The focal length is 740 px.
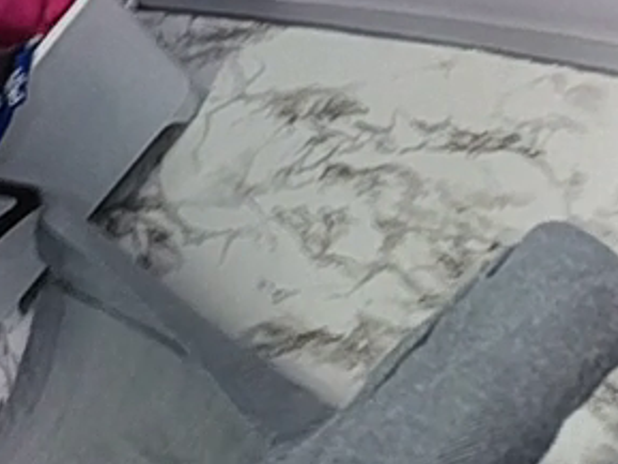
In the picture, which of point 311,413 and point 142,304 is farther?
point 142,304

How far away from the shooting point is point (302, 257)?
0.517m

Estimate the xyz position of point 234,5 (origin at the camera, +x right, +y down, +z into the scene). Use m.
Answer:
(-0.072, -0.216, 0.680)

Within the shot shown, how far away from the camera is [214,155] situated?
604 millimetres

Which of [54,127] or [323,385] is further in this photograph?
[54,127]

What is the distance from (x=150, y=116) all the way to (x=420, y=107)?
0.228m

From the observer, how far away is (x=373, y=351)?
0.459 m

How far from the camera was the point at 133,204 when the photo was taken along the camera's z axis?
0.632 metres

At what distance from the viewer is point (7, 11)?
2.026 ft

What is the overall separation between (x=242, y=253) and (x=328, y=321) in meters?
0.097

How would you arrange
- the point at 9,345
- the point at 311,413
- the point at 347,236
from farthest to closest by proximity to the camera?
the point at 9,345
the point at 347,236
the point at 311,413

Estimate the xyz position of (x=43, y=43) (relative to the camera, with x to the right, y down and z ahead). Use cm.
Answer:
(-19.0, -13.2, 49.1)

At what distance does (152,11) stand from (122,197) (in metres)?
0.228

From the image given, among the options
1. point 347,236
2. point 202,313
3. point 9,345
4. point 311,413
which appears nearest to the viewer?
point 311,413

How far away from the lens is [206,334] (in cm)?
51.7

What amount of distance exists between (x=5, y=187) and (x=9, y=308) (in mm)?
191

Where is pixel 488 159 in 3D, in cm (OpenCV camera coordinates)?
(11.7, -4.7, 47.1)

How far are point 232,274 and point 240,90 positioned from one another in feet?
0.560

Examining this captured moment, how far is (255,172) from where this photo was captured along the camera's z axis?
573 mm

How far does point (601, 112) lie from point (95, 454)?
438 mm

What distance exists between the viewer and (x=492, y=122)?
0.480 m

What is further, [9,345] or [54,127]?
[9,345]

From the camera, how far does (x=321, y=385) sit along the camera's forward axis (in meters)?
0.467
